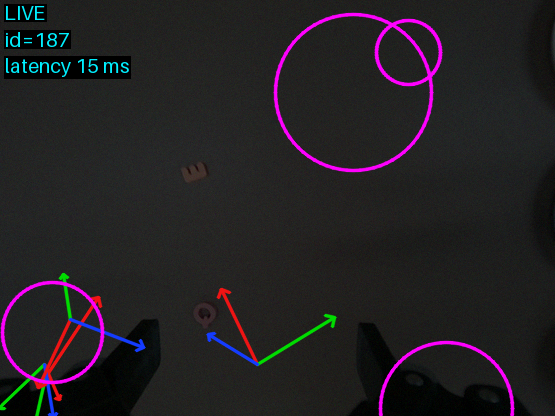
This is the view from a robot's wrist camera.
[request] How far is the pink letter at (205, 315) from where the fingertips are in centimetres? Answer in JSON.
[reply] {"result_cm": 35.1}
